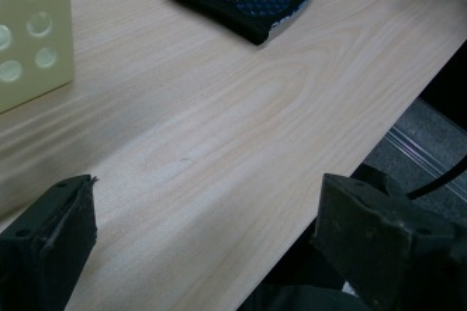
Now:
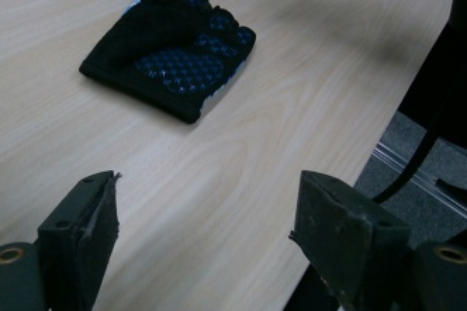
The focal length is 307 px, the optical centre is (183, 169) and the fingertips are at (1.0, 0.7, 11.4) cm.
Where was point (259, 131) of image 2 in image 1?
[318, 59]
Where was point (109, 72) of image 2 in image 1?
out of view
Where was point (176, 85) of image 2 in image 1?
[248, 9]
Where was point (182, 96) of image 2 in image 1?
[253, 18]
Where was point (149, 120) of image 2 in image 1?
[222, 37]
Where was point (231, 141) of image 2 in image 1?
[293, 63]
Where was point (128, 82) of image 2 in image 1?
[207, 2]
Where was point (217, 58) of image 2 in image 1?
out of view
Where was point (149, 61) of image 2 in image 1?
out of view
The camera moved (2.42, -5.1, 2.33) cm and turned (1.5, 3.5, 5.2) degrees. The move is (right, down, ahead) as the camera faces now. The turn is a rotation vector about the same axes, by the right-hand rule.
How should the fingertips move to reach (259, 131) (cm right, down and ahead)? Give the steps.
Match in image 1: (318, 59)
Lens distortion: small
With the camera's turn undone = (318, 59) rotated by (-1.5, -3.5, -5.2) degrees = (285, 60)
Shift in y = 60 - 131 = -71 px
Pixels from centre = 60 - 169 = -109 px
Depth = (focal length · move down - pixels from centre · move ahead) / shift = (307 · (-5.1) - (-109) · 2.33) / (-71) = (-1565.7 - (-253.97)) / (-71) = -1311.73 / (-71) = 18.5 cm
Right of the camera = (x - centre x) · depth / focal length = (259 - 183) · 18.5 / 307 = 4.6 cm
Down from the camera = (y - centre y) · depth / focal length = (131 - 169) · 18.5 / 307 = -2.3 cm
Offset = (right, down, depth) - fingertips = (4.6, -2.3, 18.5) - (1.0, 0.7, 11.4) = (3.6, -3.0, 7.1) cm
If I closed now, would that point be between the fingertips? no
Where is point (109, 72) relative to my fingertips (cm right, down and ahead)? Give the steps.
Match in image 1: out of view, so can't triangulate
Estimated depth ≈ 16.9 cm
Right of the camera = (x - centre x) · depth / focal length = (109 - 183) · 16.9 / 307 = -4.1 cm
Down from the camera = (y - centre y) · depth / focal length = (72 - 169) · 16.9 / 307 = -5.3 cm
Offset = (right, down, depth) - fingertips = (-4.1, -5.3, 16.9) - (1.0, 0.7, 11.4) = (-5.1, -6.0, 5.5) cm
If I closed now, would that point be between the fingertips? no
